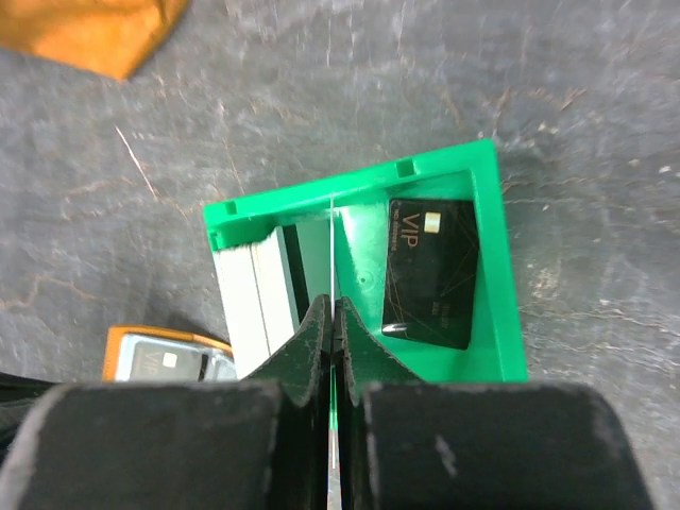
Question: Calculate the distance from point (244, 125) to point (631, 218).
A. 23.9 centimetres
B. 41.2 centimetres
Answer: A. 23.9 centimetres

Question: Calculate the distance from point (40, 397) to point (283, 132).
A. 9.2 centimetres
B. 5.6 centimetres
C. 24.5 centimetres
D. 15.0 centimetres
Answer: C. 24.5 centimetres

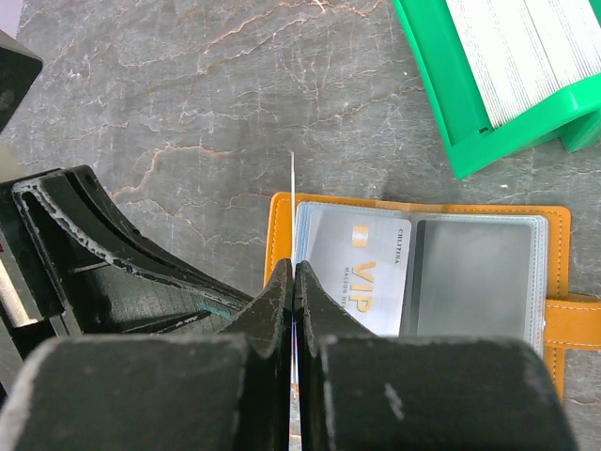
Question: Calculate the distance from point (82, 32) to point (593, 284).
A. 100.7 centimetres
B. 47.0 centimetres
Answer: B. 47.0 centimetres

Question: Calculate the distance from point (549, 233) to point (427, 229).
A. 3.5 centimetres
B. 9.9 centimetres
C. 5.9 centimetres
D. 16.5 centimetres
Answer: C. 5.9 centimetres

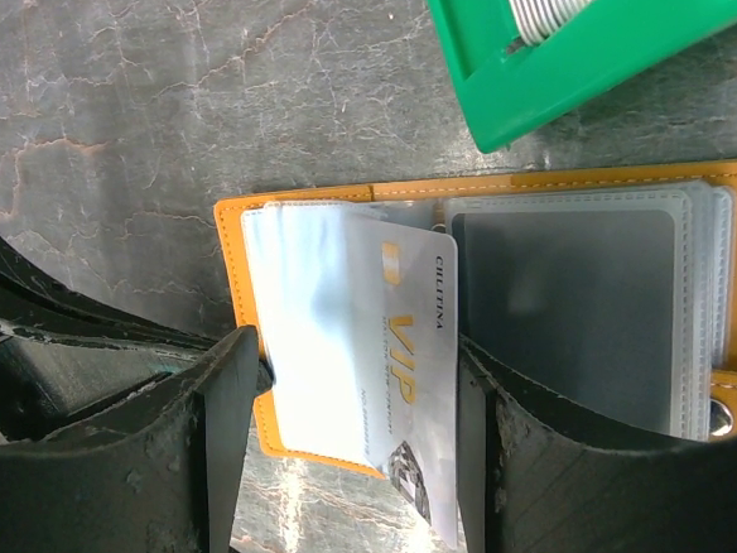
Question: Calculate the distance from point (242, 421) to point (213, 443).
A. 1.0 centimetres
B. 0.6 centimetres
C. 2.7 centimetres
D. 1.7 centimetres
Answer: C. 2.7 centimetres

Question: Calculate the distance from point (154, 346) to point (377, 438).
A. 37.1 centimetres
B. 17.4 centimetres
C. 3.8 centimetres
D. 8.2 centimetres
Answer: D. 8.2 centimetres

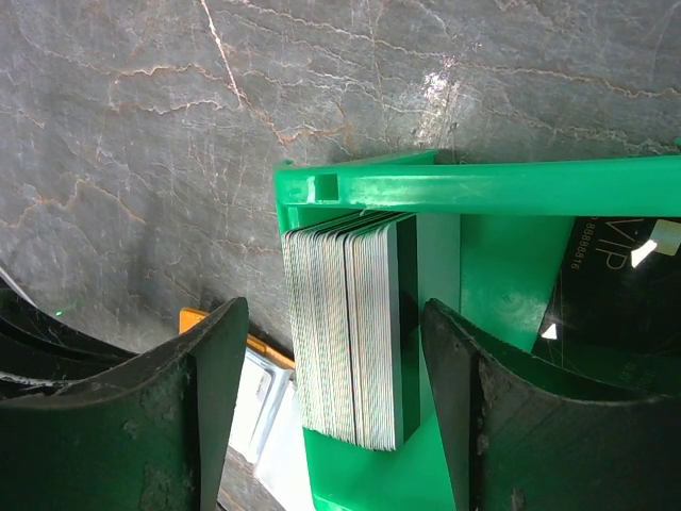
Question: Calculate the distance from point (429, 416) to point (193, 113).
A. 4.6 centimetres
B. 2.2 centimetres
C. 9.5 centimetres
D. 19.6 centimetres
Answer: D. 19.6 centimetres

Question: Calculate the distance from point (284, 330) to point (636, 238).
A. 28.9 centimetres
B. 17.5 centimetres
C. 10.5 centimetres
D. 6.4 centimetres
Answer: B. 17.5 centimetres

